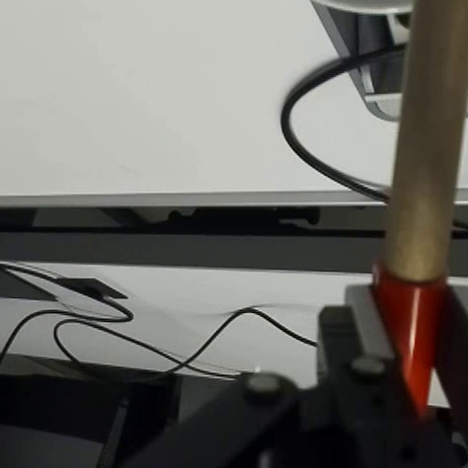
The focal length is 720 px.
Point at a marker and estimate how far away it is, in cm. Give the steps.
Position in the image: (430, 132)
Edges: (394, 146), (460, 155)
Apparent size = √((460 − 394)² + (155 − 146)²) = 67 px
Physical size ≈ 1.4 cm
Distance = focal length × physical size / apparent size = 720 × 1.4 / 67 = 15.0 cm
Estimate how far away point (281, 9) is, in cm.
40.4
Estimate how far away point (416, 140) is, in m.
0.153
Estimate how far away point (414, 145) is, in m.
0.154
